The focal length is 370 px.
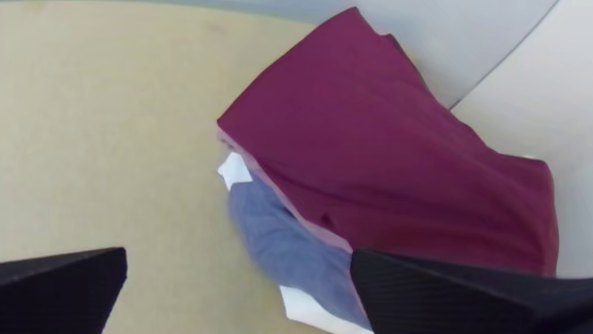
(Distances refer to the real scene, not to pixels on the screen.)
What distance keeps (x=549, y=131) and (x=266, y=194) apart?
0.762 meters

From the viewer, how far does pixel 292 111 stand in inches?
11.62

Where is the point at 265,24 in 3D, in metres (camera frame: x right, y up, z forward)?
(-0.042, 0.208, 0.508)

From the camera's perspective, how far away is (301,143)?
11.28 inches

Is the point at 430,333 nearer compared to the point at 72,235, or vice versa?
the point at 430,333

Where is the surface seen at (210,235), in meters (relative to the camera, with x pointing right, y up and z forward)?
(-0.092, -0.075, 0.386)

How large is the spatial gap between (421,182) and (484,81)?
670 millimetres

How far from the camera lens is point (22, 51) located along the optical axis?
0.400 m

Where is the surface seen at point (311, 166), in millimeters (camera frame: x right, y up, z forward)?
(12, 0, 278)

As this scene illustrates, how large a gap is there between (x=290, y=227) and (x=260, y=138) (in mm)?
93

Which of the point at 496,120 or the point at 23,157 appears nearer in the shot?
the point at 23,157

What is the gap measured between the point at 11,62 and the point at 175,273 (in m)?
0.386

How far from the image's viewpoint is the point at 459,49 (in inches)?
26.63

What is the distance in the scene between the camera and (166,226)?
1.235 ft

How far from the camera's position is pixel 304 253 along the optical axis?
335mm

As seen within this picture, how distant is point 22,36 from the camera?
407 millimetres

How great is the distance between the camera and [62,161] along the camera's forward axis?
368 millimetres

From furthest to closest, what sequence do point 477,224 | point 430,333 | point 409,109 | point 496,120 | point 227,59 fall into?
1. point 496,120
2. point 227,59
3. point 409,109
4. point 477,224
5. point 430,333

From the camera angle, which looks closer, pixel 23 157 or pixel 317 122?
pixel 317 122

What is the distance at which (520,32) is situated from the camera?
60.6 centimetres

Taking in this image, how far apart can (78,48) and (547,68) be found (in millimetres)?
876

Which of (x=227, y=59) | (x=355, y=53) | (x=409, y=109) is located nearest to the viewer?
(x=409, y=109)

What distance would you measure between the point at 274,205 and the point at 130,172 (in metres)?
0.175
